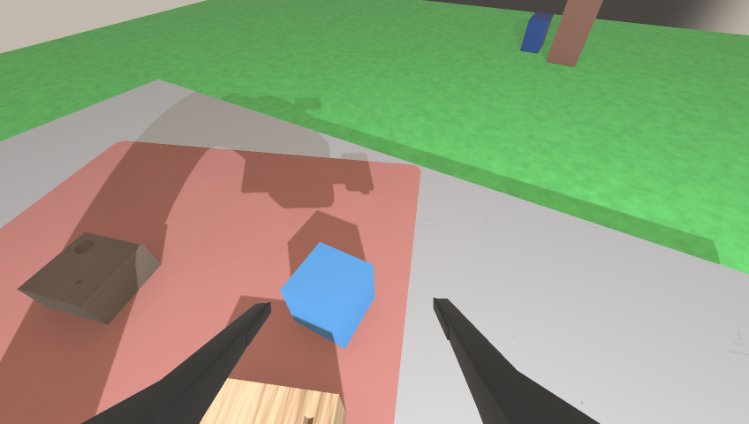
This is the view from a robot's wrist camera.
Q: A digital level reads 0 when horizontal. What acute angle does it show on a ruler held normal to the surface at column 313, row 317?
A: 0°
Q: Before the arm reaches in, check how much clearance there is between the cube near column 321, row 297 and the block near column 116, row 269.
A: 155 millimetres
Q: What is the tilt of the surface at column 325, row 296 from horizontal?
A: 0°
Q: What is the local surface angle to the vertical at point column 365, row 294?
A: 0°
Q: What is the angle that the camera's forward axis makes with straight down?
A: 44°
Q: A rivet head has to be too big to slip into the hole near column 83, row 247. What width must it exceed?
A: 16 millimetres
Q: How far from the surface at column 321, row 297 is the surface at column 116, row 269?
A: 191 millimetres
